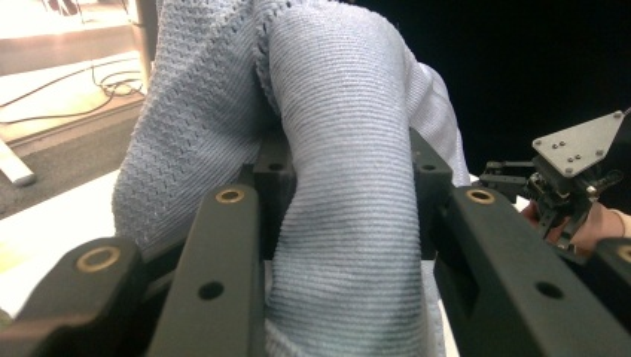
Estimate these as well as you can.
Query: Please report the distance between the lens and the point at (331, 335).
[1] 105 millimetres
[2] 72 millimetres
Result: [2]
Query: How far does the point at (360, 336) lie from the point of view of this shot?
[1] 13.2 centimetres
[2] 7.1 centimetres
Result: [2]
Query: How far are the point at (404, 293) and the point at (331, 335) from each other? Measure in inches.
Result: 0.7 inches
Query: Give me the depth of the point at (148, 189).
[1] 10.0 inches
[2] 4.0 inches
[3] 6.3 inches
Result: [2]
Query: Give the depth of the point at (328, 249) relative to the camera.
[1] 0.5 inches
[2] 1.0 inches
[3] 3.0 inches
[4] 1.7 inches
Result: [3]
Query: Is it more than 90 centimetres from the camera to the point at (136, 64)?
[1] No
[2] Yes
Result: [2]
